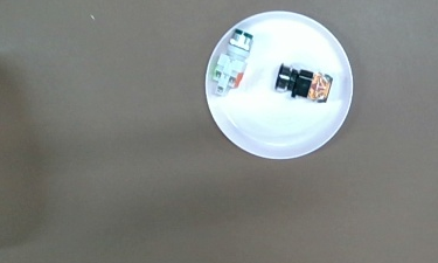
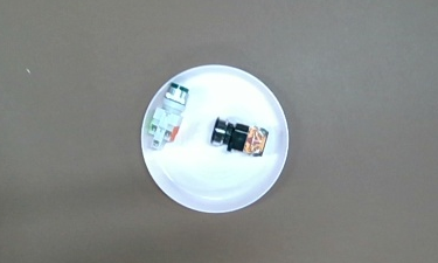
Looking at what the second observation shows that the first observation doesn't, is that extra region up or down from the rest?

Up.

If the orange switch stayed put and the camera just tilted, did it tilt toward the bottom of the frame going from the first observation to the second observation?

No.

